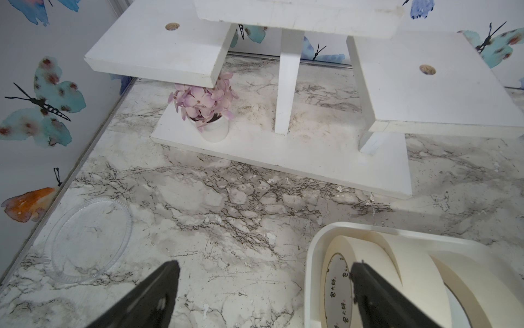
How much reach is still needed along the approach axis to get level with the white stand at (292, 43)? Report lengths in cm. 18.3
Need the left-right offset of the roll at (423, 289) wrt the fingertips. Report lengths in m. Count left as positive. -0.133
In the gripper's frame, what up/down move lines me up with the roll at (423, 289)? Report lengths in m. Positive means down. 0.067
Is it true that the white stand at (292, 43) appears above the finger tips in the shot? yes
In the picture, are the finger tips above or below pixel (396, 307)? above
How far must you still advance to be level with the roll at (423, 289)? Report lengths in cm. 3.1
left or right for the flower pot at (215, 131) left
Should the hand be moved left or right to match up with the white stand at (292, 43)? right
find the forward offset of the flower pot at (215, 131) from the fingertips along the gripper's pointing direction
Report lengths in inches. 9.1
